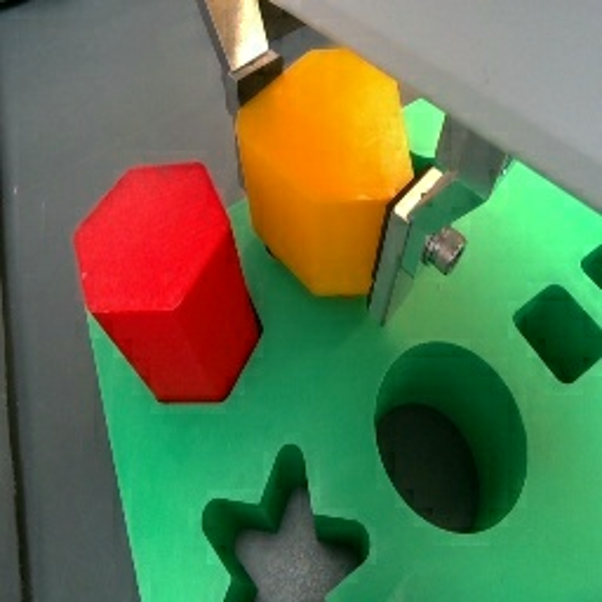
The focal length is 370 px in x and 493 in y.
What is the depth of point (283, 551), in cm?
14.9
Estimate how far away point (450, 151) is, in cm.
9.4
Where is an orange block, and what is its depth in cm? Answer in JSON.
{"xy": [325, 151], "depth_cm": 12.5}
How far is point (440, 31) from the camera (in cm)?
6.1
